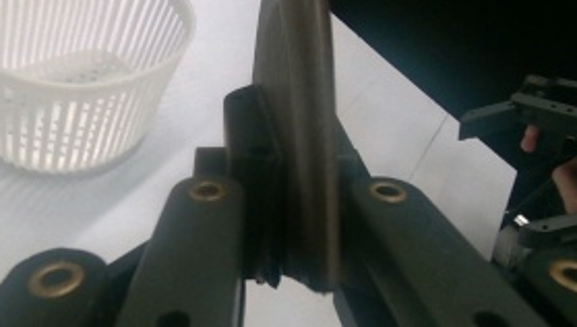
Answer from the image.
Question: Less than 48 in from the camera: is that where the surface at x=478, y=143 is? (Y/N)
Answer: Y

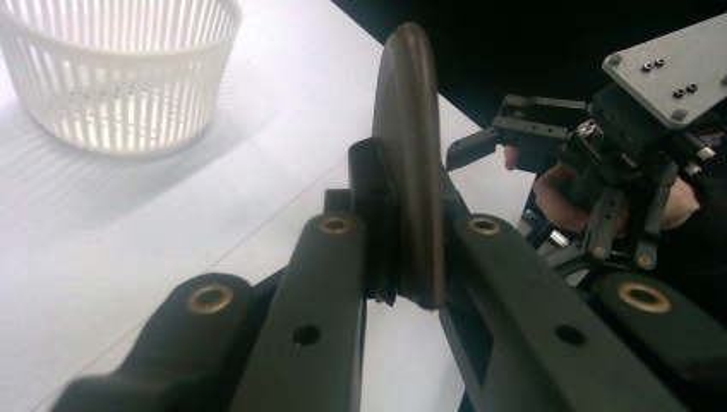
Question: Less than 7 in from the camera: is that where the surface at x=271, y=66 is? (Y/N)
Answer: N

